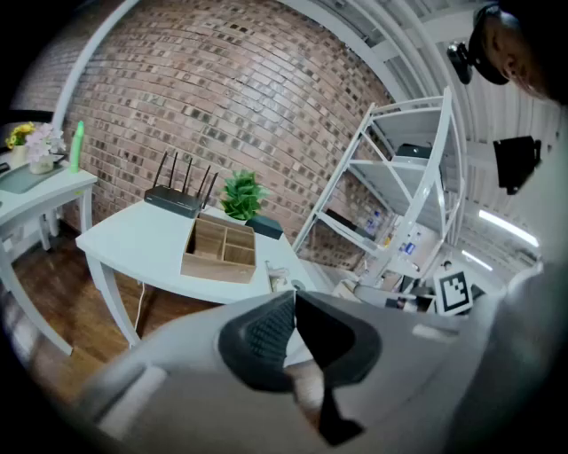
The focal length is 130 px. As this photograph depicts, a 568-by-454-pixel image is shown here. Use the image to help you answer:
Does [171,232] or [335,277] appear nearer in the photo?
[171,232]

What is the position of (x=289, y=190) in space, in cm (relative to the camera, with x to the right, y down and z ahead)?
(2.1, -23.2, 84.8)

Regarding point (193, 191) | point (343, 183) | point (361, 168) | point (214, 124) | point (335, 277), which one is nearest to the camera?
point (214, 124)

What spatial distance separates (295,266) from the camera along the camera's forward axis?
619 mm

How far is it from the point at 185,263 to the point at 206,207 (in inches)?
20.08

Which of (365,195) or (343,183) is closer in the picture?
(343,183)

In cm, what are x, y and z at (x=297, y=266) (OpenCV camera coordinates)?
(5.4, 19.5, 62.9)

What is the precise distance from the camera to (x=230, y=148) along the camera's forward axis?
64.9cm

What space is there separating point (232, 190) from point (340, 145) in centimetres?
79.3

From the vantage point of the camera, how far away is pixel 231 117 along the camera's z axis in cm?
57.9

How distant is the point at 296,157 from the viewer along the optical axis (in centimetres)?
77.4

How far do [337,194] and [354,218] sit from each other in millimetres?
310

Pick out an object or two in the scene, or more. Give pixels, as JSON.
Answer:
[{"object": "container", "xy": [219, 251]}]

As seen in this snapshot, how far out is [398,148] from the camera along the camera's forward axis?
1.850 feet

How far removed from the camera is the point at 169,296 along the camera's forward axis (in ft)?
0.734

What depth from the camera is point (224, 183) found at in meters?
0.716

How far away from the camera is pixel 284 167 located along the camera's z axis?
780mm

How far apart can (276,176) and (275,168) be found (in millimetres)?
54
